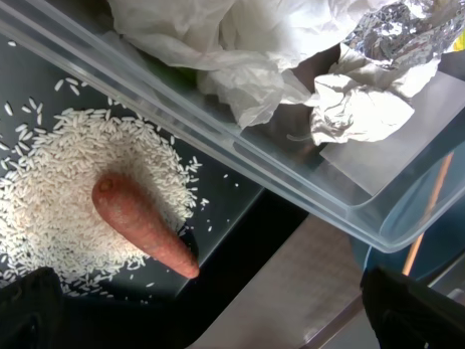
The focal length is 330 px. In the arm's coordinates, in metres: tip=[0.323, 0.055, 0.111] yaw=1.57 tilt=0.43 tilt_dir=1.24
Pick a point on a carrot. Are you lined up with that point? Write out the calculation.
Carrot: at (128, 211)
Where the gripper would land: (125, 120)
Error right in the image ≈ -0.010 m
Error up in the image ≈ -0.041 m
Image right, in the arm's axes = (cos(yaw), sin(yaw)) = (cos(1.57), sin(1.57)) = (0.001, 1.000)
Image up, in the arm's axes = (-sin(yaw), cos(yaw)) = (-1.000, 0.001)
Move = error right · image right + error up · image up = -0.010 · (0.001, 1.000) + (-0.041) · (-1.000, 0.001) = (0.041, -0.010) m
Goal = tip + move = (0.323, 0.055) + (0.041, -0.010) = (0.364, 0.045) m
Distance to move = √(0.041² + (-0.010)²) = 0.042 m
Lined up (within 0.02 m)? 0.042 ≥ 0.02, so no
